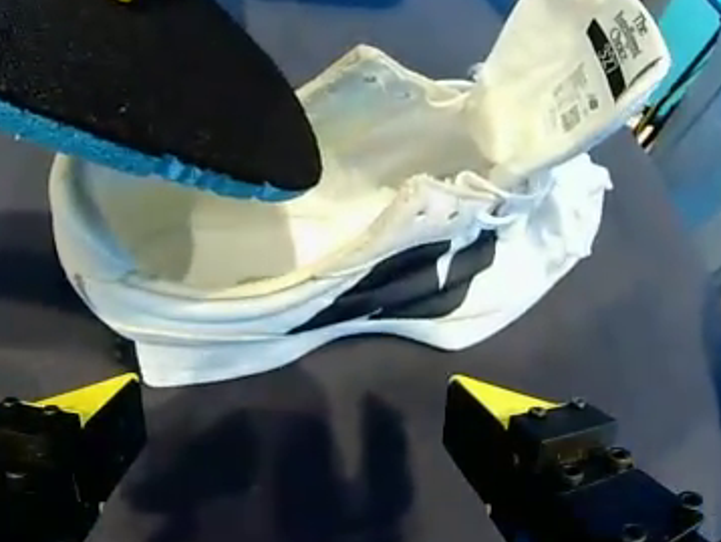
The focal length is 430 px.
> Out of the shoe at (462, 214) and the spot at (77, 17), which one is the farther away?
The shoe at (462, 214) is the farther one.
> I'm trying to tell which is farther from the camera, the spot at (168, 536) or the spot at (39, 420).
The spot at (168, 536).
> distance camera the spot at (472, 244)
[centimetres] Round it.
Somewhere near 17 centimetres.
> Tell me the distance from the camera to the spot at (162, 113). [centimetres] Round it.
6 centimetres or so.
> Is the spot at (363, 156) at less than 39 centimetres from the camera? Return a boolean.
true
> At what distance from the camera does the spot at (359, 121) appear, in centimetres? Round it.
I'd estimate 16 centimetres.
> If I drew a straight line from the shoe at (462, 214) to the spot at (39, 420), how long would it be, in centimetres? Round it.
They're about 13 centimetres apart.
